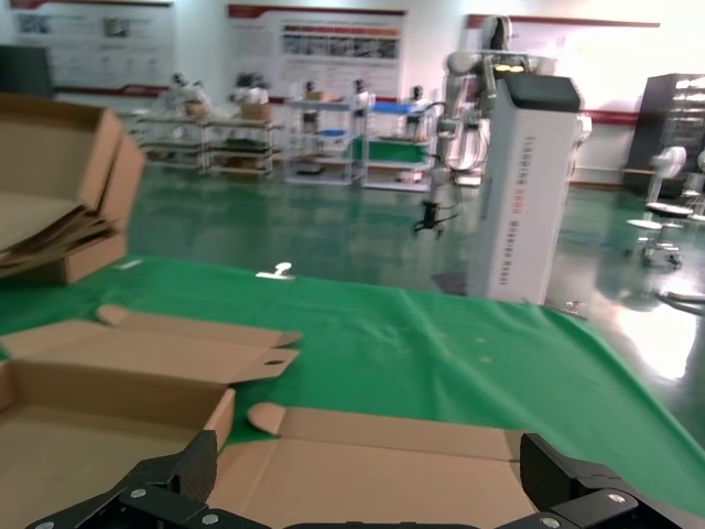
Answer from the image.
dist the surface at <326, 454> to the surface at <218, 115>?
19.9 ft
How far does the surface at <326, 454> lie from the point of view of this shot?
1.4 ft
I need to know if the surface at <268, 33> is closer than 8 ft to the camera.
no
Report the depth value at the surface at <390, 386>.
1.8 ft
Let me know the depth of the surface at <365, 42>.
18.4 ft
